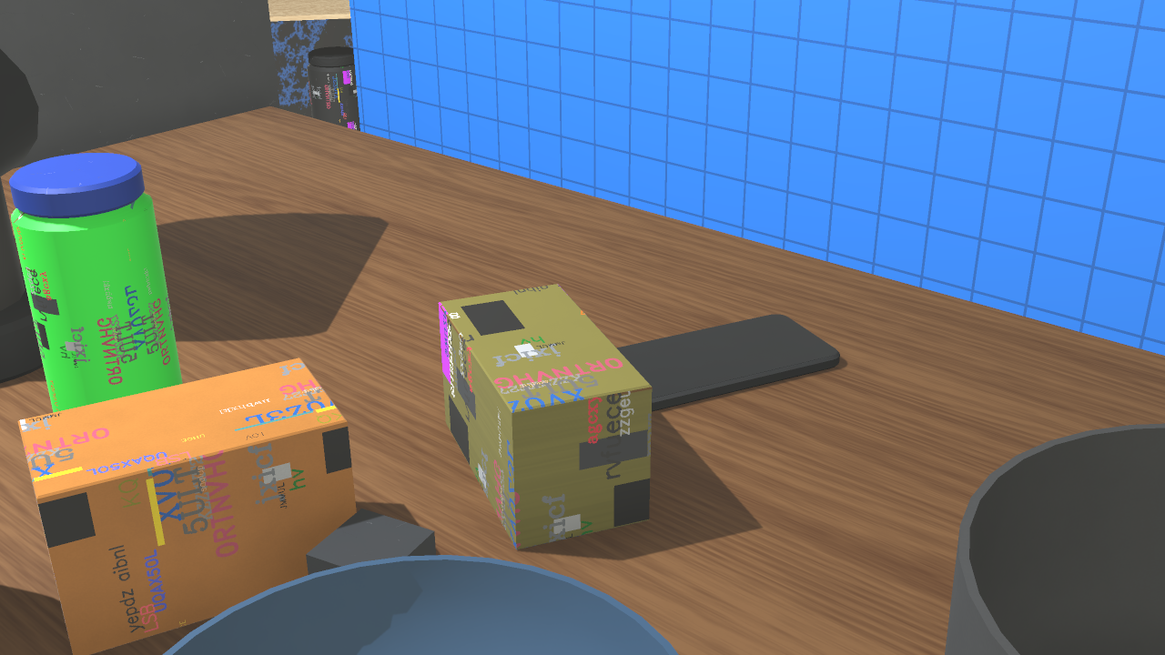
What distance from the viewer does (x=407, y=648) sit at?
0.462 metres

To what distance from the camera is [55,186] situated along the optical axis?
1.910 feet

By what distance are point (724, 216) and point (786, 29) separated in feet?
0.593

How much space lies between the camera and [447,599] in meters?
0.465

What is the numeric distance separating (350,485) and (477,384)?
0.281ft

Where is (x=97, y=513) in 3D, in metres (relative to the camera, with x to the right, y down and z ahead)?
(-0.190, 0.073, 0.478)

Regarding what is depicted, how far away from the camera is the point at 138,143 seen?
1158mm

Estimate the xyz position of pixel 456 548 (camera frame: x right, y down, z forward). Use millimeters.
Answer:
(-58, 102, 566)

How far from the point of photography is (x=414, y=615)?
1.523ft

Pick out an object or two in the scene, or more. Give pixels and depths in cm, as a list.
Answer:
- box (186, 498): 49.4 cm
- phone (727, 358): 72.3 cm

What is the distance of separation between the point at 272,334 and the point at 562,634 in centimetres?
39.1

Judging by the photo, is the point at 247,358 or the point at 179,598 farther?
the point at 247,358

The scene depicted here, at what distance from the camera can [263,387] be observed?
1.783 feet

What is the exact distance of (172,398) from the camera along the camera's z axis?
21.02 inches

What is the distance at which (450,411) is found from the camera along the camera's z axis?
0.653m

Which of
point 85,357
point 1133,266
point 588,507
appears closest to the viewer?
point 588,507

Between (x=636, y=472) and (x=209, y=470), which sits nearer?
(x=209, y=470)

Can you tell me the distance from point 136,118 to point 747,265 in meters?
0.636
